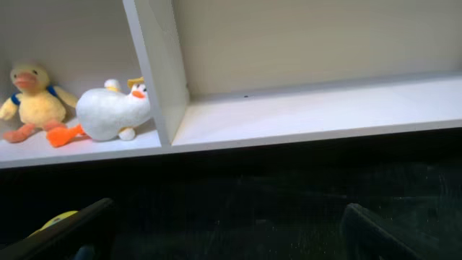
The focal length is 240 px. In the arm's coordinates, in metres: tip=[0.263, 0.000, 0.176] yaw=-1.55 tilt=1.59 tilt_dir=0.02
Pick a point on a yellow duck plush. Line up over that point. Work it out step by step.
Yellow duck plush: pixel (42, 110)
Going straight down, the gripper lands: below the picture
Error right in the picture ~ -0.330 m
Error up in the picture ~ 0.289 m
Picture right, in the arm's axes = (cos(yaw), sin(yaw)) = (cos(-1.55), sin(-1.55)) = (0.021, -1.000)
Picture up, in the arm's axes = (-sin(yaw), cos(yaw)) = (1.000, 0.021)
Move = error right * picture right + error up * picture up = -0.330 * (0.021, -1.000) + 0.289 * (1.000, 0.021) = (0.282, 0.336) m
Target = tip + move = (0.263, 0.000) + (0.282, 0.336) = (0.545, 0.336) m
Length of the move = sqrt(0.282**2 + 0.336**2) = 0.439 m
Lined up before the move (within 0.02 m)? 0.439 >= 0.02, so no
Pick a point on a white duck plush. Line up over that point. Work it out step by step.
White duck plush: pixel (112, 112)
Going straight down, the gripper lands: below the picture
Error right in the picture ~ -0.170 m
Error up in the picture ~ 0.223 m
Picture right, in the arm's axes = (cos(yaw), sin(yaw)) = (cos(-1.55), sin(-1.55)) = (0.021, -1.000)
Picture up, in the arm's axes = (-sin(yaw), cos(yaw)) = (1.000, 0.021)
Move = error right * picture right + error up * picture up = -0.170 * (0.021, -1.000) + 0.223 * (1.000, 0.021) = (0.219, 0.175) m
Target = tip + move = (0.263, 0.000) + (0.219, 0.175) = (0.482, 0.175) m
Length of the move = sqrt(0.219**2 + 0.175**2) = 0.280 m
Lined up before the move (within 0.02 m)? 0.280 >= 0.02, so no
